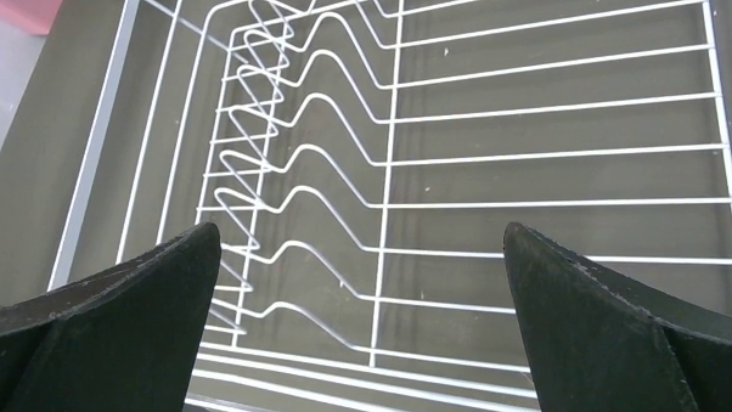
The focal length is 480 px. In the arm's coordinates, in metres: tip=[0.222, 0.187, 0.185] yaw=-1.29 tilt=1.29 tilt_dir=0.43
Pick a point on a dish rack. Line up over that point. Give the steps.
Dish rack: at (428, 94)
Where the gripper would land: (489, 295)
Gap right in the image ≈ -0.030 m
Gap up in the image ≈ 0.145 m
Image right, in the arm's axes = (cos(yaw), sin(yaw)) = (cos(-1.29), sin(-1.29)) = (0.277, -0.961)
Image up, in the arm's axes = (-sin(yaw), cos(yaw)) = (0.961, 0.277)
Move = gap right × image right + gap up × image up = -0.030 × (0.277, -0.961) + 0.145 × (0.961, 0.277) = (0.131, 0.069) m
New position = tip + move = (0.222, 0.187) + (0.131, 0.069) = (0.353, 0.256) m
Distance to move = √(0.131² + 0.069²) = 0.148 m
Already lined up (within 0.02 m)? 0.148 ≥ 0.02, so no
